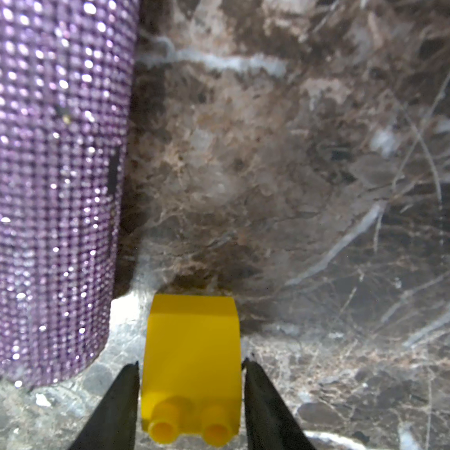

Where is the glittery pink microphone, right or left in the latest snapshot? left
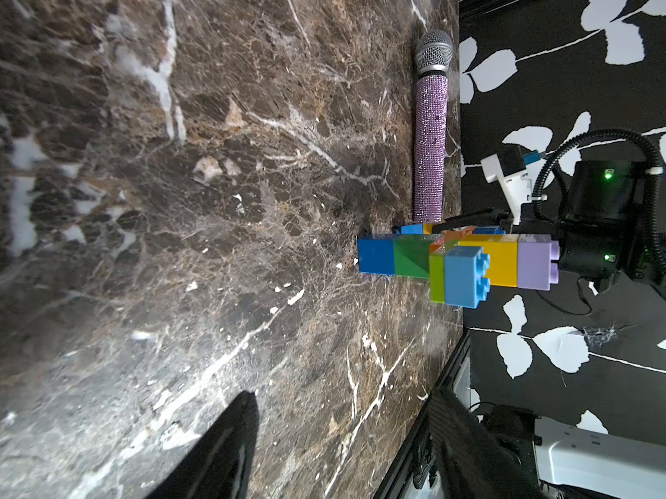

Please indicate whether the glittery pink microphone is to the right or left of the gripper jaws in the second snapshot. right
